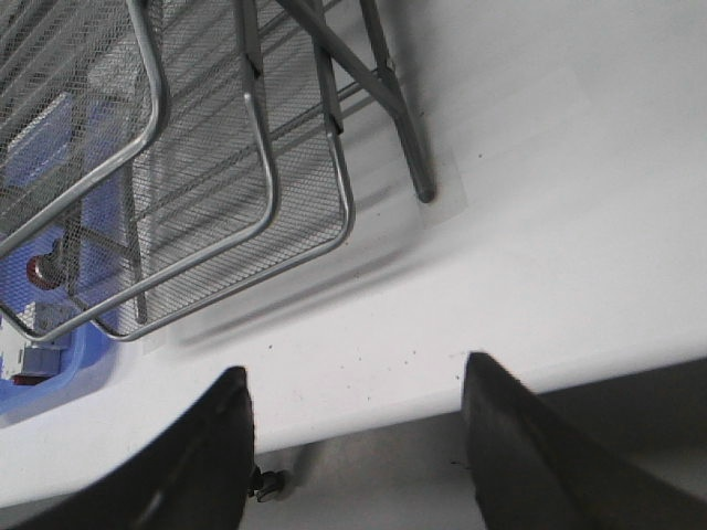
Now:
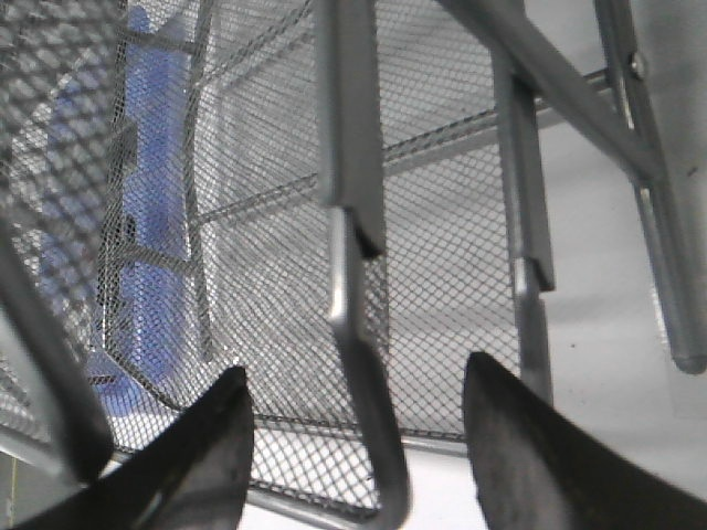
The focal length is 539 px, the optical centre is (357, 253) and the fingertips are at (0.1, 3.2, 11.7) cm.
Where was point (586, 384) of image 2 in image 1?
[385, 231]
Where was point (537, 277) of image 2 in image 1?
[334, 125]
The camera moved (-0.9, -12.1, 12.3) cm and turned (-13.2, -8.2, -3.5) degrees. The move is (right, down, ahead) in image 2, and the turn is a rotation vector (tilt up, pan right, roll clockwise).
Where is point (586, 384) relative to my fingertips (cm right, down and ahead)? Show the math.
Same point in image 1: (385, 231)
Lens distortion: small
Corrected for the turn = (385, 231) rotated by (13.2, 8.2, 3.5) degrees = (472, 106)
Shift in y = 106 − 384 = -278 px
Pixels from centre = 106 − 253 = -147 px
Depth = (focal length × move down − pixels from centre × move ahead) / shift = (539 × (-12.1) − (-147) × 12.3) / (-278) = (-6521.9 − (-1808.1)) / (-278) = -4713.8 / (-278) = 17.0 cm
Right of the camera = (x − centre x) × depth / focal length = (586 − 357) × 17.0 / 539 = 7.2 cm
Down from the camera = (y − centre y) × depth / focal length = (384 − 253) × 17.0 / 539 = 4.1 cm
From the fingertips = (right, down, depth) − fingertips = (7.2, 4.1, 17.0) − (0.1, 3.2, 11.7) = (7.1, 0.9, 5.3) cm
Would the fingertips close on that exact spot? no
